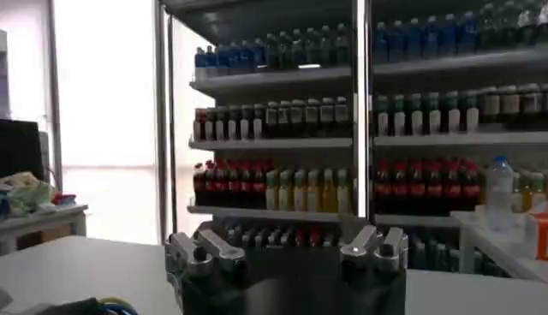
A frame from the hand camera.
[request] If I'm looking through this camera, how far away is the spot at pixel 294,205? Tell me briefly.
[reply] That's 1.43 meters.
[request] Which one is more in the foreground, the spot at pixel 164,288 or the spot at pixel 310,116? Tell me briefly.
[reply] The spot at pixel 164,288 is closer.
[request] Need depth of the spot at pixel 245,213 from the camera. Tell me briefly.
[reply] The camera is 1.48 meters from the spot at pixel 245,213.
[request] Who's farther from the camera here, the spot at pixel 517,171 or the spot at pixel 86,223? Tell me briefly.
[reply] Looks like the spot at pixel 86,223.
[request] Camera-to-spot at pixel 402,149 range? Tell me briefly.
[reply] Maybe 1.55 meters.
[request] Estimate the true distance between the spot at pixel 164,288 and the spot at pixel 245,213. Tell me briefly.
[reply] I'd say 0.95 meters.
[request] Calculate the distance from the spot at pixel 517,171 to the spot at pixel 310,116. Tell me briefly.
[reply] Just about 0.94 meters.
